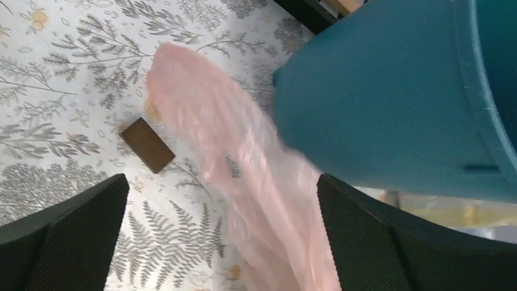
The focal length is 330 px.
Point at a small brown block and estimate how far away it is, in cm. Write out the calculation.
Location: (145, 143)
Edge pixels: (130, 126), (165, 165)
Span in pixels = √((165 - 130)² + (165 - 126)²) = 52 px
Real span ≈ 5.7 cm
Distance from the camera = focal length · real span / span in pixels = 330 · 5.7 / 52 = 36.2 cm
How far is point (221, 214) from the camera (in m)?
0.41
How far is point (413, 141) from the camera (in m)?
0.25
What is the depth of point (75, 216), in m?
0.10
